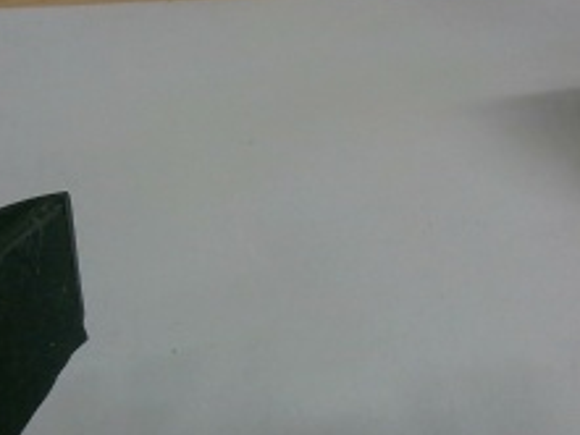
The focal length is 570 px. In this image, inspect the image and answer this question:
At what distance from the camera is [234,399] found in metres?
0.171

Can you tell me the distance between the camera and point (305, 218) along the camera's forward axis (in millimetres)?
231

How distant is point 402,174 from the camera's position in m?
0.258

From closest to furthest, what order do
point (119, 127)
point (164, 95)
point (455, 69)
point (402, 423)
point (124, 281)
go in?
point (402, 423)
point (124, 281)
point (119, 127)
point (164, 95)
point (455, 69)

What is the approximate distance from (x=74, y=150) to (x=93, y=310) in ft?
0.311

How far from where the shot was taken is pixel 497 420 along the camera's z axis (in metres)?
0.170

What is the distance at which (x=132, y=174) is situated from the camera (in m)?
0.247

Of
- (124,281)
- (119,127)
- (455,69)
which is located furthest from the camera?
(455,69)

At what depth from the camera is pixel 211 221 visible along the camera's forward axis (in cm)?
22.7

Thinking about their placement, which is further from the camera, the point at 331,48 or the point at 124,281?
the point at 331,48

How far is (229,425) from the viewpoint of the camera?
16.4 cm

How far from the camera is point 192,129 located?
0.275m

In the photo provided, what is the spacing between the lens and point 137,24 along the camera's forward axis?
0.361 metres

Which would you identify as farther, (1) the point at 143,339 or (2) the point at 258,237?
(2) the point at 258,237

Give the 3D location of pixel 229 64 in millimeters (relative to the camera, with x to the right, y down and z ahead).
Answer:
(-35, -89, 328)

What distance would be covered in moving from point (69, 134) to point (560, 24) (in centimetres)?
35.0

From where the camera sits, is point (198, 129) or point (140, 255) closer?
point (140, 255)

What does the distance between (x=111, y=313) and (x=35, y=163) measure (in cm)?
9.4

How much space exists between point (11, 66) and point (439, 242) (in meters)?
0.245

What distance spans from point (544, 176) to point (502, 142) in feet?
0.100

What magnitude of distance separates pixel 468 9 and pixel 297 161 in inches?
9.71

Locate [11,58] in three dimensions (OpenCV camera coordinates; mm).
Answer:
(-155, -89, 316)

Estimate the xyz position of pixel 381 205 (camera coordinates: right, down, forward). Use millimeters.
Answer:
(39, -5, 240)
